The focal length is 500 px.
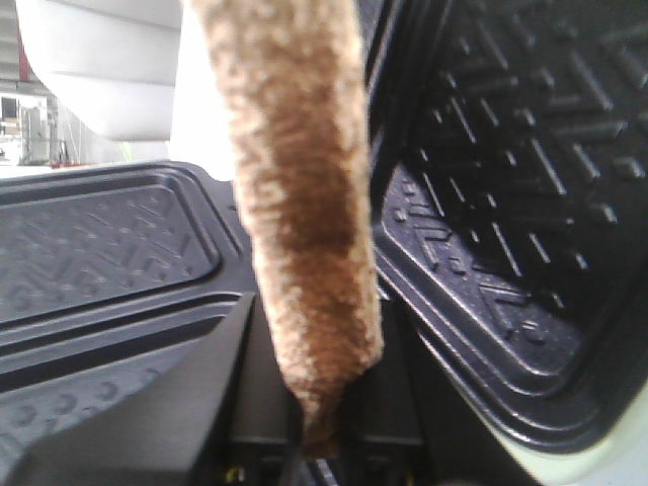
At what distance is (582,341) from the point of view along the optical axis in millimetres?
127

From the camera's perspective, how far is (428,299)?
176mm

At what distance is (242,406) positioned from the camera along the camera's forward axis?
0.081 meters

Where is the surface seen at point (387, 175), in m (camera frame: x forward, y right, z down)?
(0.196, 0.025, -0.018)

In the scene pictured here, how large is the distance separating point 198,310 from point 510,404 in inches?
4.81

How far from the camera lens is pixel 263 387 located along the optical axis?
0.085 meters

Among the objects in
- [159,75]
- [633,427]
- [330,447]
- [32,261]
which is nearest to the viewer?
[330,447]

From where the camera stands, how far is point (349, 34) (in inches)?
2.31

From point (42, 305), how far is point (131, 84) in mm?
997

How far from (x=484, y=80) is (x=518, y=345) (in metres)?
0.081

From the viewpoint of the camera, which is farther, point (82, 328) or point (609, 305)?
point (82, 328)

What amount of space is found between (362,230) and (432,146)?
0.368ft

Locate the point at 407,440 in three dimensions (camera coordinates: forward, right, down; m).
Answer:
(0.073, 0.012, 0.032)

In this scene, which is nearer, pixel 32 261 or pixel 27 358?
pixel 27 358

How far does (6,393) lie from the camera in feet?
0.554

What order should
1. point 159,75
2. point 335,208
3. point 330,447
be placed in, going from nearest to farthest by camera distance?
point 335,208, point 330,447, point 159,75

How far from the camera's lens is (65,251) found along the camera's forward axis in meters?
0.232

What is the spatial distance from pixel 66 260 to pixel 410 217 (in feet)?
0.512

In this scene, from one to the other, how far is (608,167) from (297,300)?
0.090 m

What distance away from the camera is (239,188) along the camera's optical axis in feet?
0.221

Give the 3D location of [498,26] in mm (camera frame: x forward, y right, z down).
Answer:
(150, 52, -58)

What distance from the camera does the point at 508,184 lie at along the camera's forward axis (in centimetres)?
14.8

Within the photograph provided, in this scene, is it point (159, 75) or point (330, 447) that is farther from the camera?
point (159, 75)
